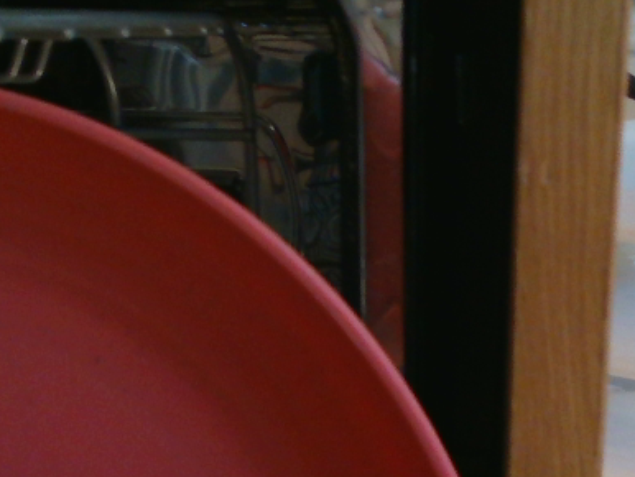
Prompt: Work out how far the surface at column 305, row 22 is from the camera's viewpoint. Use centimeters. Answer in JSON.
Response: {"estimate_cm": 34.1}

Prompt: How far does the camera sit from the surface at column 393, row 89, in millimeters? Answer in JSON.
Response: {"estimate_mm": 315}

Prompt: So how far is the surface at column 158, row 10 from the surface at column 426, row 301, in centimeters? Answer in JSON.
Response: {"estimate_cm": 14.1}

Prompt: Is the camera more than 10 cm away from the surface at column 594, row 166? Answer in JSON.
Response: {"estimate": true}

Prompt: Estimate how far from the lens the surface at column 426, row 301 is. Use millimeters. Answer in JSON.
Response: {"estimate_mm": 331}

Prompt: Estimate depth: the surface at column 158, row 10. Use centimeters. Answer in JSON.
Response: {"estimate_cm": 35.8}

